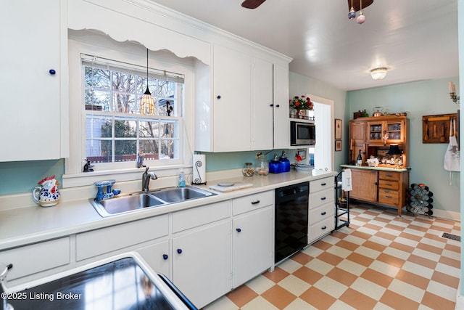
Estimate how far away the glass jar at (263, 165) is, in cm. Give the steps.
Edges: (261, 153), (262, 175)
Real size ~ 29.8 cm
Size in the image = sqrt((262 - 261)**2 + (175 - 153)**2) = 22 px
Focal length ~ 230 px
Distance from the camera = focal length * real size / size in the image = 230 * 29.8 / 22 = 311.5 cm
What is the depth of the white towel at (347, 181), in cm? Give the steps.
Edges: (346, 169), (347, 191)
Real size ~ 32.9 cm
Size in the image = sqrt((347 - 346)**2 + (191 - 169)**2) = 22 px
Distance from the camera = focal length * real size / size in the image = 230 * 32.9 / 22 = 344.0 cm
